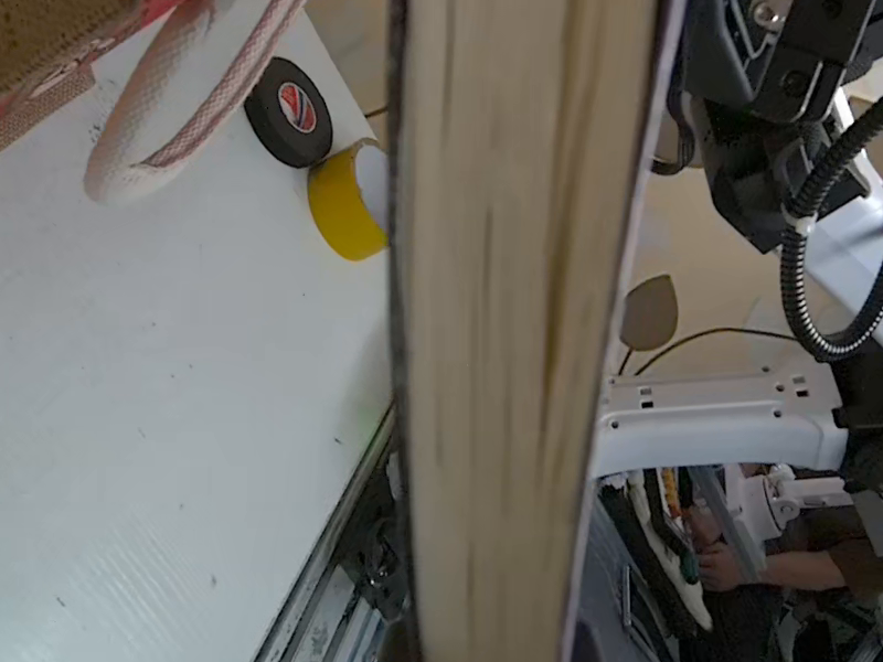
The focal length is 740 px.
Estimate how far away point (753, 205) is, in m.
0.340
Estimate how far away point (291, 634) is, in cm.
45.2
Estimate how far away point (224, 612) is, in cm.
42.0
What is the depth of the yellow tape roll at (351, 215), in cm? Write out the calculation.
Real span: about 8.5 cm
Edge pixels: (347, 149), (347, 258)
Span in the image = 258 - 149 = 109 px
Distance = focal length * real span / span in the image = 740 * 8.5 / 109 = 57.7 cm
